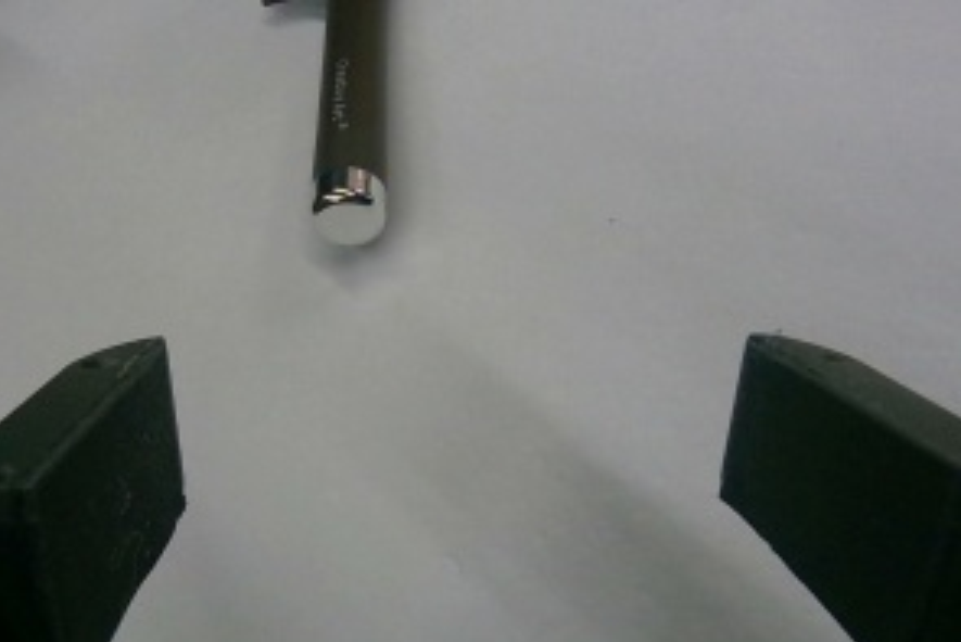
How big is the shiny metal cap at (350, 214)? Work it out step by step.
Physical span ≈ 1.8 cm
Edge pixels: (350, 167), (350, 242)
Span in the image = 242 - 167 = 75 px
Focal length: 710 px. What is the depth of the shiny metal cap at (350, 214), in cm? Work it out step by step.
Depth = focal length · physical span / span in the image = 710 · 1.8 / 75 = 17.0 cm
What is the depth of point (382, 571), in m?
0.145
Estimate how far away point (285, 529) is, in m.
0.155
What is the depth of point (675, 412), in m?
0.142
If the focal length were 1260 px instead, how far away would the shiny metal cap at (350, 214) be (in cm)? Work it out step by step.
Depth = focal length · physical span / span in the image = 1260 · 1.8 / 75 = 30.2 cm
